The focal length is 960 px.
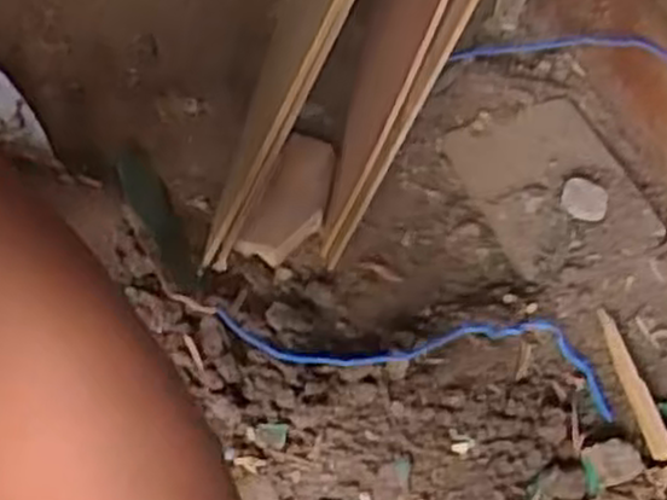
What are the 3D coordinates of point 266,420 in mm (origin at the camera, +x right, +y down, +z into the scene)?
(-31, 80, 450)

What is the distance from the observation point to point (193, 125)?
591mm

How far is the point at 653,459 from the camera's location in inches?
17.94

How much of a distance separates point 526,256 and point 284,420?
161 mm

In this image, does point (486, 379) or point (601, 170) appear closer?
point (486, 379)

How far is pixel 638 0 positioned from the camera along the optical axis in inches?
20.72

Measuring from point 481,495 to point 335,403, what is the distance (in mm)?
81

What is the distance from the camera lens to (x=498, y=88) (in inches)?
23.25

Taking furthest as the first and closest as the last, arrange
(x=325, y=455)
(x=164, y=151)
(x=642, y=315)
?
(x=164, y=151)
(x=642, y=315)
(x=325, y=455)

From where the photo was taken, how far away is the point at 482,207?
539mm

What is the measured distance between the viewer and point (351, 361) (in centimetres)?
44.6

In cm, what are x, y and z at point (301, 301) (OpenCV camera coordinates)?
(-1.7, 2.7, 50.8)

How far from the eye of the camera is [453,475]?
44.6cm

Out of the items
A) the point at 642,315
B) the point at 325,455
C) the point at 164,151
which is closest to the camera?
the point at 325,455

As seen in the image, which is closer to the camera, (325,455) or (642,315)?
(325,455)

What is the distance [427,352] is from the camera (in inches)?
18.29

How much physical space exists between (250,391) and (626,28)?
29.6 cm

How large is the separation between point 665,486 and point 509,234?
0.509 ft

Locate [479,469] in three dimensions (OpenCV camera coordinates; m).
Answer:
(0.068, 0.103, 0.447)

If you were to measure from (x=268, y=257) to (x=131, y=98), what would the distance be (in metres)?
0.157

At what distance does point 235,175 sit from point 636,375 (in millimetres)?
229

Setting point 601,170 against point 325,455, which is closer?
point 325,455

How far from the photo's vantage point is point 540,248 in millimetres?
511
